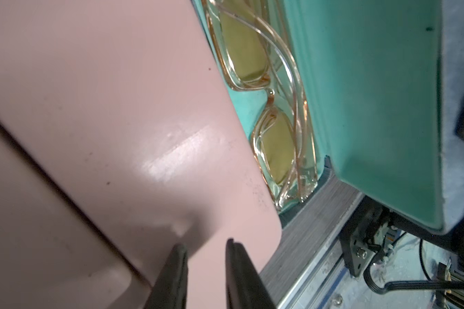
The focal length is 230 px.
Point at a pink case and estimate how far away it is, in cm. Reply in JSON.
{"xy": [60, 21], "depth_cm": 6.0}
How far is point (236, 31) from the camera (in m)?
0.123
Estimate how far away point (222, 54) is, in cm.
12.3
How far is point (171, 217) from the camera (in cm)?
8.8
